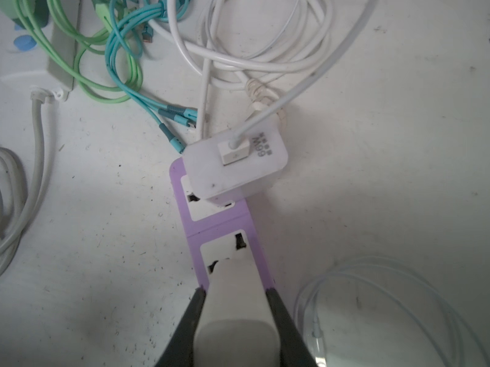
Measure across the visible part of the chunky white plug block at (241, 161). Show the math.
True span: about 5.0 cm
Endpoints: (189, 180), (285, 147)
Span in pixels = sqrt((285 - 189)^2 + (180 - 147)^2) = 102 px
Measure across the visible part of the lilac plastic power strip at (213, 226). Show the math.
True span: about 4.8 cm
Endpoints: (186, 236), (250, 214)
Span in pixels = sqrt((250 - 186)^2 + (236 - 214)^2) = 68 px
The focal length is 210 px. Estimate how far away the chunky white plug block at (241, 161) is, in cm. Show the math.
Distance from the camera = focal length * true span / span in pixels = 210 * 5.0 / 102 = 10.3 cm
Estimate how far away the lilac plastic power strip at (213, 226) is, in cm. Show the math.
Distance from the camera = focal length * true span / span in pixels = 210 * 4.8 / 68 = 14.8 cm
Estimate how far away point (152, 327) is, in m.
0.166
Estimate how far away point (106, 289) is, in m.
0.176
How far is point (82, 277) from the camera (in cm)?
18.0
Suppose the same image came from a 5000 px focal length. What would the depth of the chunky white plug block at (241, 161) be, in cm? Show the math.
Distance from the camera = focal length * true span / span in pixels = 5000 * 5.0 / 102 = 245.1 cm
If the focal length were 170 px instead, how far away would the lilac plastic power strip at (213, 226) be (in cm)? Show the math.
Distance from the camera = focal length * true span / span in pixels = 170 * 4.8 / 68 = 12.0 cm
